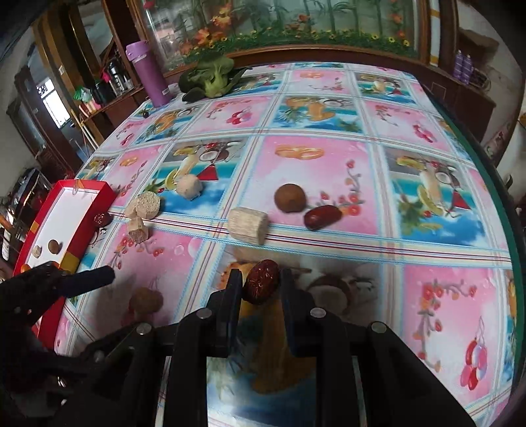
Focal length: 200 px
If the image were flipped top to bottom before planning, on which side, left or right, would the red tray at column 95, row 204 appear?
left
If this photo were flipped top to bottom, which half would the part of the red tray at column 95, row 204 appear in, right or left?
left
